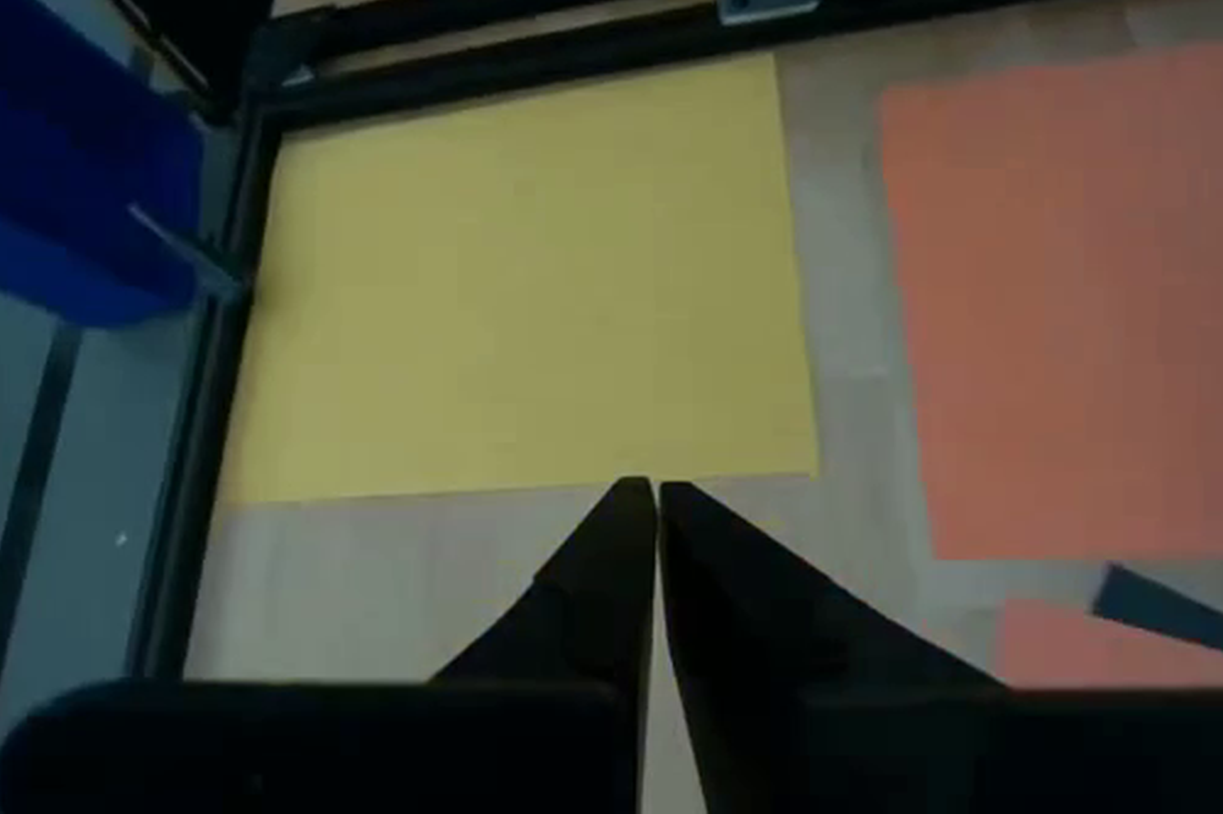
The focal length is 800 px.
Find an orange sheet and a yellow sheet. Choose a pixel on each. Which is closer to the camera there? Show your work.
Orange sheet: pixel (1126, 189), depth ≈ 34.8 cm
Yellow sheet: pixel (529, 326), depth ≈ 40.6 cm
Comparison: 34.8 < 40.6
Answer: orange sheet
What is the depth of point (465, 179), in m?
0.449
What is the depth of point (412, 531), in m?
0.385
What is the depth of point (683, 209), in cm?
40.5
